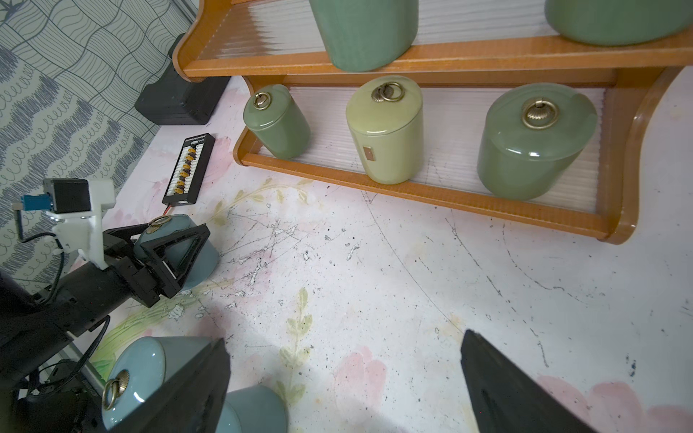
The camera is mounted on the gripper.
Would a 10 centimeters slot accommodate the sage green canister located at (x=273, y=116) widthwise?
Yes
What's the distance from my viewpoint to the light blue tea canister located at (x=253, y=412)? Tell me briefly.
Close to 23.0 centimeters.
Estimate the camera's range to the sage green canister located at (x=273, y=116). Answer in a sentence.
Its depth is about 31.8 centimeters.
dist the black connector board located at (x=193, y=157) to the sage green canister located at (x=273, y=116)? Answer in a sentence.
It comes to 26.7 centimeters.
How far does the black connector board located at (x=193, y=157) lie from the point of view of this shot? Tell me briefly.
Estimated at 48.6 centimeters.
